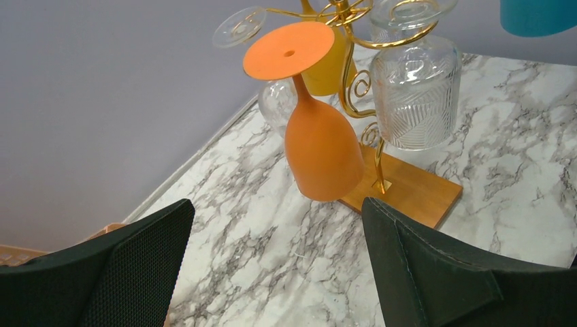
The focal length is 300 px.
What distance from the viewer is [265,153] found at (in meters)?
0.68

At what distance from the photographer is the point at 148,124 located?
0.68 m

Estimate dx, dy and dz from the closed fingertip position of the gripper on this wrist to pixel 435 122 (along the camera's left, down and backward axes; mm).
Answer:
(-124, -55, -88)

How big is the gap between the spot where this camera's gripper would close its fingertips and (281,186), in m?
0.46

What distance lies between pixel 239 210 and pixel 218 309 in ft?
0.62

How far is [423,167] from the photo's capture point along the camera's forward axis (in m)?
0.52

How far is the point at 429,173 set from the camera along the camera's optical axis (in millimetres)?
480

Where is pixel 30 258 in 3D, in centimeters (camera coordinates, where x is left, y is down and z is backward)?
(50.6, 17.7, -56.5)

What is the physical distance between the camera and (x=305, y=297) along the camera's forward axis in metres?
0.45

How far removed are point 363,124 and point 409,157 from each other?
5.27 inches

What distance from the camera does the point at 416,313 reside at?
0.09m

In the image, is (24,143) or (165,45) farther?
(165,45)

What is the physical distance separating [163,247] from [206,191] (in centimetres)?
58.2

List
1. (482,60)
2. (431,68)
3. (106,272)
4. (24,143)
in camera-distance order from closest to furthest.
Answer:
(106,272), (431,68), (24,143), (482,60)

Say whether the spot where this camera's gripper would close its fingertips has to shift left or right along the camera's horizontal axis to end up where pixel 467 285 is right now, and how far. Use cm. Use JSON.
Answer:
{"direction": "right", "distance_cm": 4.5}

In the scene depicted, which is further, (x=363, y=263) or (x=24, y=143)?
(x=24, y=143)

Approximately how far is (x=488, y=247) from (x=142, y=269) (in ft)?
1.48

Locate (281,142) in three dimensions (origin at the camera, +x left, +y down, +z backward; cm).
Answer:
(2.3, -5.6, -68.6)

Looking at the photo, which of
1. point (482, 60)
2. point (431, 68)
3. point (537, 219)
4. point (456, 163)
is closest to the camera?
point (431, 68)

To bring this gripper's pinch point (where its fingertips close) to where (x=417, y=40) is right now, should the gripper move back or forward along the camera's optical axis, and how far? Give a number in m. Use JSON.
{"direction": "forward", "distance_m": 0.058}

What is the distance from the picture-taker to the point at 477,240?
41.4cm

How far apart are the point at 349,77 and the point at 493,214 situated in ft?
0.99

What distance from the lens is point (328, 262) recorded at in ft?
1.55

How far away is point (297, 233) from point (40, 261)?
18.45 inches

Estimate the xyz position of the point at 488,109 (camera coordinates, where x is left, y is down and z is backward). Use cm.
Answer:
(-36.4, -10.7, -54.0)

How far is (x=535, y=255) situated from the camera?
14.92 inches

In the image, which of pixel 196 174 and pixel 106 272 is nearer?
pixel 106 272
